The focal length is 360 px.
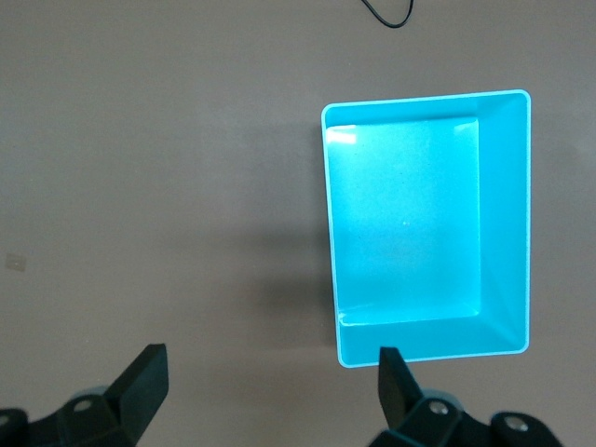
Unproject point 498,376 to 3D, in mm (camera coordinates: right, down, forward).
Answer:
(307, 235, 553)

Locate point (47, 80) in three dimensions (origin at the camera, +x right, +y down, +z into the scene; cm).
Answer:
(-35.3, -20.2, 49.9)

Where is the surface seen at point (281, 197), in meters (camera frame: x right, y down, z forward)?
(-0.027, -0.039, 0.521)

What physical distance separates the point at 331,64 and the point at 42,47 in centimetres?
40.0

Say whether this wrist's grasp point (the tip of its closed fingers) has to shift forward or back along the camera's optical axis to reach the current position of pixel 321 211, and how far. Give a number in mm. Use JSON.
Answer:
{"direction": "forward", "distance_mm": 359}

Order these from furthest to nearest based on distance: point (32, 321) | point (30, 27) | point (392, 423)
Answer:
point (32, 321) > point (30, 27) > point (392, 423)

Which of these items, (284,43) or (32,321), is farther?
(32,321)

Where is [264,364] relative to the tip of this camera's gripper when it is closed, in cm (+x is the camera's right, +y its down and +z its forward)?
(-4.5, 15.3, 38.4)

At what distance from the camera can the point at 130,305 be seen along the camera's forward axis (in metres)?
0.536

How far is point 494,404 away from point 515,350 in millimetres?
163

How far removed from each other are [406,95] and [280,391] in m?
0.477

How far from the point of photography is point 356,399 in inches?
21.86

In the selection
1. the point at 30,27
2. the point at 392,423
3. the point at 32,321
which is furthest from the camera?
the point at 32,321

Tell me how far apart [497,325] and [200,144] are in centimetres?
49.3

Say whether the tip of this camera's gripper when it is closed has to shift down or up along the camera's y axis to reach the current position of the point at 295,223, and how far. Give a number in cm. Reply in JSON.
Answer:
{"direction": "up", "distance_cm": 6.3}

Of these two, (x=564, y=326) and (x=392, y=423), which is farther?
(x=564, y=326)

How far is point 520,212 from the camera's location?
44.3cm

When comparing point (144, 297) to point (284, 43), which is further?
point (144, 297)

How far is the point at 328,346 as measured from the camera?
21.48 inches

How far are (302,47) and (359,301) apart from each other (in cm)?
37.4

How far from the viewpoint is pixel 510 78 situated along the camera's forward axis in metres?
0.504

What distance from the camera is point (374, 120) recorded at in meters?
0.495

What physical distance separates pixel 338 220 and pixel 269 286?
5.55 inches

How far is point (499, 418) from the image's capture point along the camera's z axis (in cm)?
9.9

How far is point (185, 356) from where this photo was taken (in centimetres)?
54.5

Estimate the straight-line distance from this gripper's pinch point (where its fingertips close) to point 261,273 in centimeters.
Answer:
37.2

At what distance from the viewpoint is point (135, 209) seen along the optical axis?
0.520 m
